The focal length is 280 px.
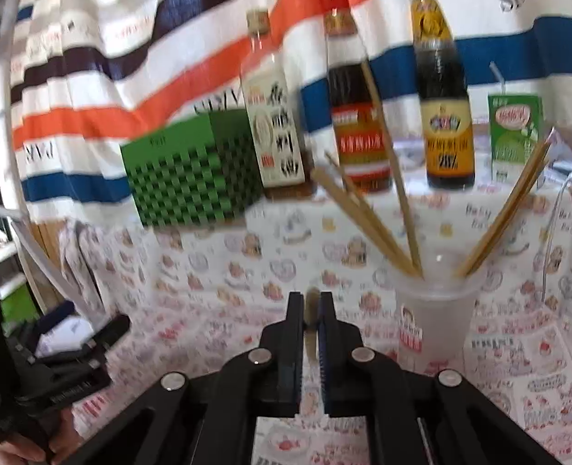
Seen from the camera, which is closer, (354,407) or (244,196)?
(354,407)

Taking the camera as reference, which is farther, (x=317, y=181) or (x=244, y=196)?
(x=244, y=196)

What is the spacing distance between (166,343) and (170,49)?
0.42 m

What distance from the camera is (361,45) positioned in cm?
26.3

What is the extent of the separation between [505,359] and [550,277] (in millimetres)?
138

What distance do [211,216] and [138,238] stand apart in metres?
0.20

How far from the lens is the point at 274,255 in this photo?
35.7cm

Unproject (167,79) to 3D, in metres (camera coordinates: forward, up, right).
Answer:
(0.359, 0.231, -0.186)

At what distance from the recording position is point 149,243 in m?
0.43

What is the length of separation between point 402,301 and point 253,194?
0.749 feet

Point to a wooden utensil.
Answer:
(311, 308)

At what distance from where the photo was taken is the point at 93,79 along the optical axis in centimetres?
35.5

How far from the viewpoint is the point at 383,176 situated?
1.007 ft

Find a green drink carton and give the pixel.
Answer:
[514, 133]

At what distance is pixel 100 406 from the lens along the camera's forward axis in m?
0.23

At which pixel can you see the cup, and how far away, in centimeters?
[438,312], 20.7 centimeters

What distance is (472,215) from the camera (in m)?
0.25

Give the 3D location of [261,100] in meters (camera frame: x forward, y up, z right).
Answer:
(0.310, 0.156, -0.031)

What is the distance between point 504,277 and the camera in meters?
0.26

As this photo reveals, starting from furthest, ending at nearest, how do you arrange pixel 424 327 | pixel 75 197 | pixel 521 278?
1. pixel 75 197
2. pixel 521 278
3. pixel 424 327
